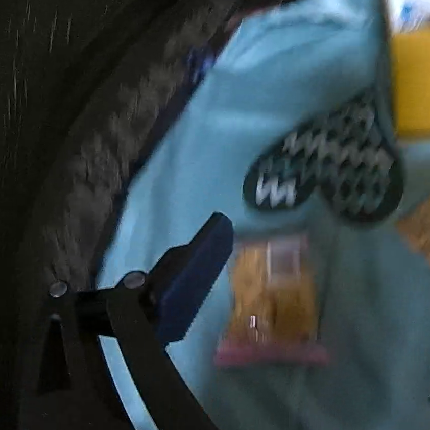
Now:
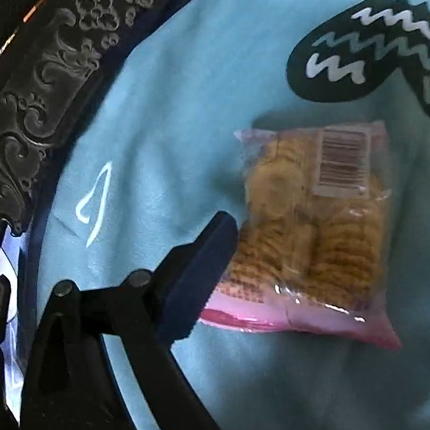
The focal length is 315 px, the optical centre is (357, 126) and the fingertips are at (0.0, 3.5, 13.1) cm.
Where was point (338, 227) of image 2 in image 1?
[284, 301]
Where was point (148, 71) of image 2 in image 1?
[146, 203]
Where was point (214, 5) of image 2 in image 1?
[182, 138]
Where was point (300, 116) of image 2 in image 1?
[255, 231]
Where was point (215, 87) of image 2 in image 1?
[196, 209]
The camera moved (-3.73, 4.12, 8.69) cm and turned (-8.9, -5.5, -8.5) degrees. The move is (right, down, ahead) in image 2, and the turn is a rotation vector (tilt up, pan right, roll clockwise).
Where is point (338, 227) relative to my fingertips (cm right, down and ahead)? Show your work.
In image 1: (284, 301)
Lens distortion: too large to triangulate
Depth ≈ 10.6 cm
Right of the camera = (x - centre x) * depth / focal length = (338 - 357) * 10.6 / 315 = -0.6 cm
Down from the camera = (y - centre y) * depth / focal length = (227 - 126) * 10.6 / 315 = 3.4 cm
Offset = (right, down, depth) - fingertips = (-0.6, 3.4, 10.6) - (0.0, 3.5, 13.1) = (-0.6, -0.1, -2.5) cm
Between the fingers? yes
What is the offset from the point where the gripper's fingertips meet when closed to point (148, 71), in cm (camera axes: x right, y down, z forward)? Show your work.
In image 1: (146, 203)
Lens distortion: too large to triangulate
Depth ≈ 17.5 cm
Right of the camera ≈ -13.9 cm
Down from the camera ≈ -3.7 cm
Offset = (right, down, depth) - fingertips = (-13.9, -3.7, 17.5) - (0.0, 3.5, 13.1) = (-13.9, -7.2, 4.4) cm
Between the fingers? no
